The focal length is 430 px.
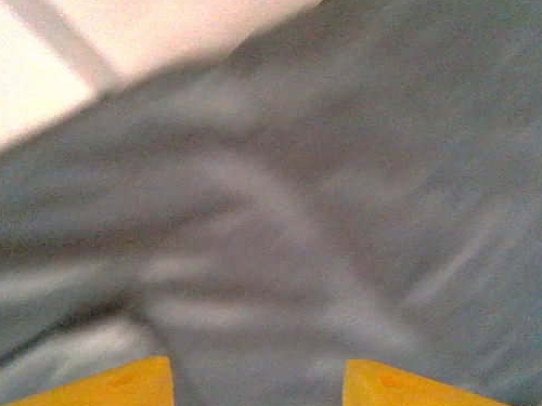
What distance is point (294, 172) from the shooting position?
17.9 cm

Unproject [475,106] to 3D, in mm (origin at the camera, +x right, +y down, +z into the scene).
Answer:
(92, -43, 199)

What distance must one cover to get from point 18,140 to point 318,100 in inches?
4.55

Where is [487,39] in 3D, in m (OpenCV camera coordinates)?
(0.096, -0.073, 0.198)

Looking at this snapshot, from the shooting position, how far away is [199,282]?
173 mm

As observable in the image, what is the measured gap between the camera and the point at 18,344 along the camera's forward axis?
0.156m

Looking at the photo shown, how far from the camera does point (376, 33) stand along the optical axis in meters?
0.184

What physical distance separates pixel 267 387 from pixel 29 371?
0.316 feet

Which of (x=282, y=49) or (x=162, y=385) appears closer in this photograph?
(x=162, y=385)

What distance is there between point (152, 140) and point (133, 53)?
3.2 cm

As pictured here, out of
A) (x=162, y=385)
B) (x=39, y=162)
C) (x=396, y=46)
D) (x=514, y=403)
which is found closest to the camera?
(x=162, y=385)

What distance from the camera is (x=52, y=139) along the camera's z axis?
154 mm

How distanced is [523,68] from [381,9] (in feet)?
0.247

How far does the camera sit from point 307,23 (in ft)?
0.577

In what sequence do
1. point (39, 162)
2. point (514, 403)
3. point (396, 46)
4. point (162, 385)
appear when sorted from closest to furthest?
1. point (162, 385)
2. point (39, 162)
3. point (396, 46)
4. point (514, 403)

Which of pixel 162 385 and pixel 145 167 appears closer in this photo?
pixel 162 385

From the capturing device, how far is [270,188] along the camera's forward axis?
0.177 meters

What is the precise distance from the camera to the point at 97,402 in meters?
0.068

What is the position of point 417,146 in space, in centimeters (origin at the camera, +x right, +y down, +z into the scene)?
(6.5, -2.5, 19.3)

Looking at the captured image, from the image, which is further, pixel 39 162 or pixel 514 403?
pixel 514 403

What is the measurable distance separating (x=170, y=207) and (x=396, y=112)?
0.341 feet

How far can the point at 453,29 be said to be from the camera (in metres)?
0.193

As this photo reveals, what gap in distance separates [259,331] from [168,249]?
0.053 metres
